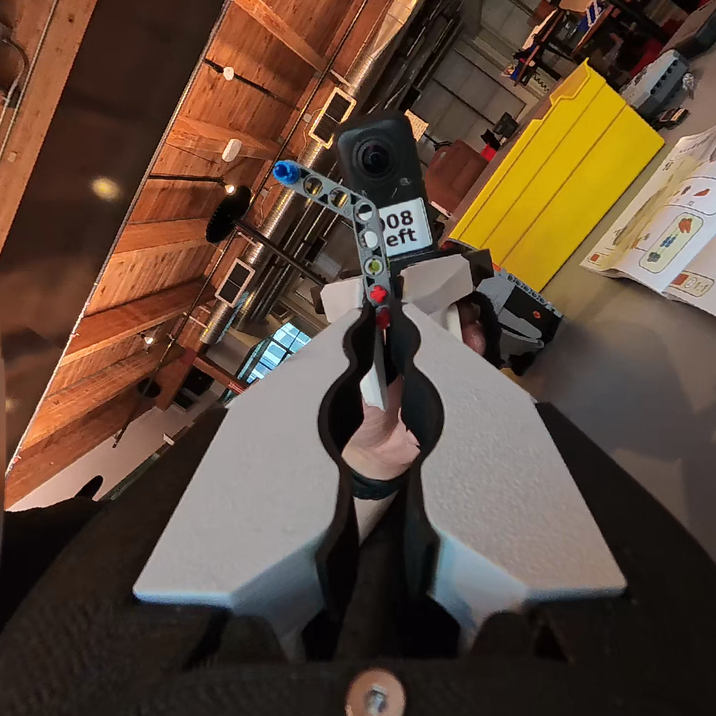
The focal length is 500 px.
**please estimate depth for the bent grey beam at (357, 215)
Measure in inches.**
5.4 inches.

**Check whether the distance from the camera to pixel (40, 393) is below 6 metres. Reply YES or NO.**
YES.

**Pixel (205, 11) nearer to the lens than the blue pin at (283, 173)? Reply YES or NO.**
NO.

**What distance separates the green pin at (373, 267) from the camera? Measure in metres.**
0.143 metres.

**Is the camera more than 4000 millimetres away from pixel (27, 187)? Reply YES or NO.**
NO.

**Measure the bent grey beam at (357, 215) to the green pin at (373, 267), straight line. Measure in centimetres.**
1.5 centimetres.

